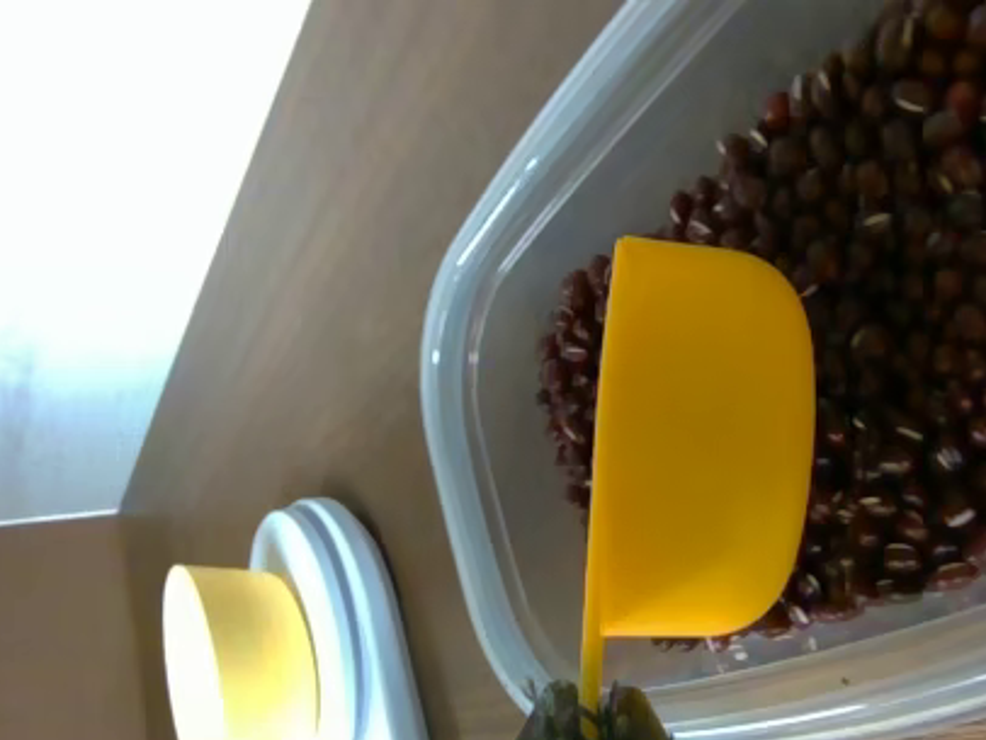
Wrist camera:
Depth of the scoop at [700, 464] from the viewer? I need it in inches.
4.0
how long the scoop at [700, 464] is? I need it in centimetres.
5.4
